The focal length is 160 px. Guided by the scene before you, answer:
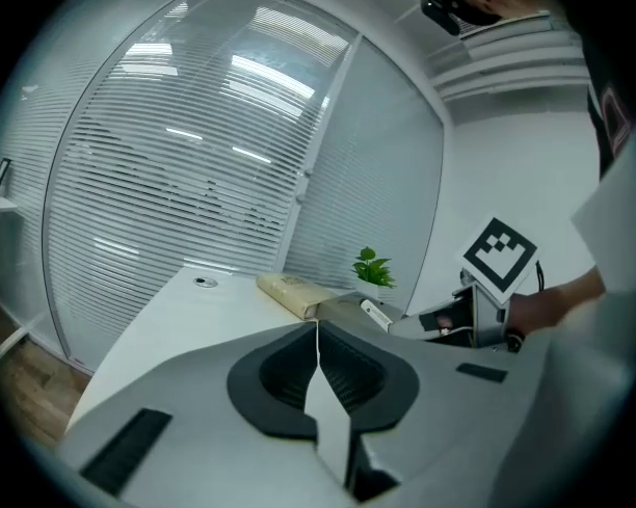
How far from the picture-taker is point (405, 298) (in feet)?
3.568

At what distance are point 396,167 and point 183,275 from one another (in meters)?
1.087

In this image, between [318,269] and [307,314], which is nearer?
[307,314]

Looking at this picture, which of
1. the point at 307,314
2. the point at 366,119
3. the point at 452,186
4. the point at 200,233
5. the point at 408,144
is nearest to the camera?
the point at 307,314

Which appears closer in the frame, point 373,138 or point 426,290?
point 373,138

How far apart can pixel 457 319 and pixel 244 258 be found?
0.562 m

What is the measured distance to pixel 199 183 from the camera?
1.313 ft

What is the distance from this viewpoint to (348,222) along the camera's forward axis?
0.700 meters

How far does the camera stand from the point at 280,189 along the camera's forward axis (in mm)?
525

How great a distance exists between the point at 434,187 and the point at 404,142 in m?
0.490

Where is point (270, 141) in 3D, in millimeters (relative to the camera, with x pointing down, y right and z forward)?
(-397, -168, 471)

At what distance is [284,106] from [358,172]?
424 millimetres

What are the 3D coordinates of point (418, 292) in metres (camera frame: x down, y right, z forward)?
(0.310, 0.796, 1.105)

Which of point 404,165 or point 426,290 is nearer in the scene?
point 404,165

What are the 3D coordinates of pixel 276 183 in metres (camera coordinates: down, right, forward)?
(-0.251, -0.146, 0.518)

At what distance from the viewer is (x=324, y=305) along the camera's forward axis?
0.378 m

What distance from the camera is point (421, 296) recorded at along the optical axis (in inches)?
42.69

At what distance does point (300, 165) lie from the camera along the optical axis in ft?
1.765

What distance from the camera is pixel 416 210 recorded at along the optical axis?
93.6 cm

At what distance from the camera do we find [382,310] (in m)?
0.433

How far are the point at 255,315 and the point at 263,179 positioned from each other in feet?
1.424

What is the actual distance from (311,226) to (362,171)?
37.4cm

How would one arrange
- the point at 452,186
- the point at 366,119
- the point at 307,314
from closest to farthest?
the point at 307,314
the point at 366,119
the point at 452,186
